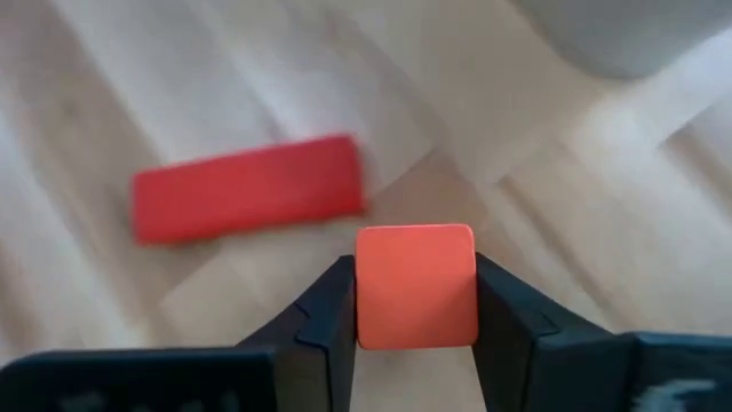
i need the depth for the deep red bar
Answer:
118 millimeters
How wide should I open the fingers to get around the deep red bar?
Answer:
25 millimeters
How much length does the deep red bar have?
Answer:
76 millimeters
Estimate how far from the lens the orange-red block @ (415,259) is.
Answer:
93 millimeters
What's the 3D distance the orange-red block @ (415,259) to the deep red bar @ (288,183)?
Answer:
50 millimeters
